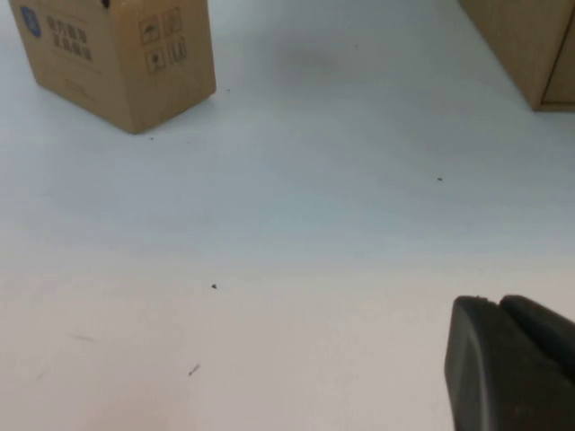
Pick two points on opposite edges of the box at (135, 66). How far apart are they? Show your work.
Actual size ≈ 15.9 cm
Edges: (31, 66), (213, 66)
Size in pixels = 213 - 31 = 182 px
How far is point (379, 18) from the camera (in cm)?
58.5
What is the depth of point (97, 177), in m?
0.38
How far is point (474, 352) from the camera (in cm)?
9.6
